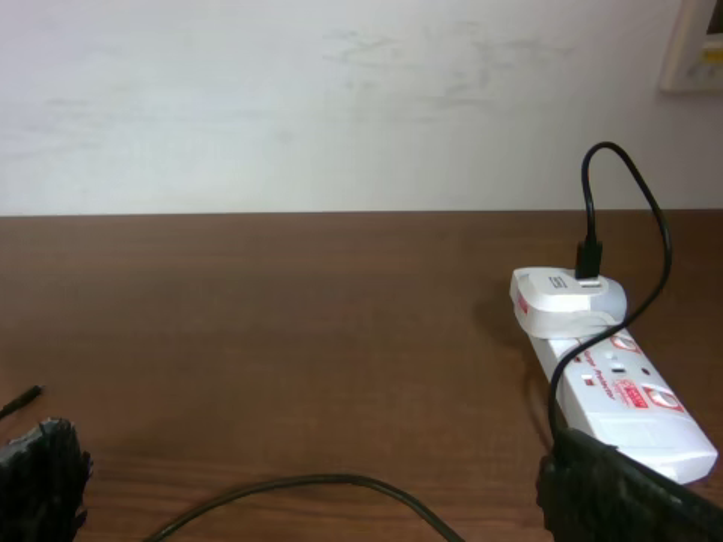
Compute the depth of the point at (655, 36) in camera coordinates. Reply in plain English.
The point at (655, 36) has a depth from the camera of 0.538 m.
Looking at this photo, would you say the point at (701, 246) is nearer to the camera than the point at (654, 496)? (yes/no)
no
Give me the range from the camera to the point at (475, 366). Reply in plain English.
The point at (475, 366) lies at roughly 0.375 m from the camera.
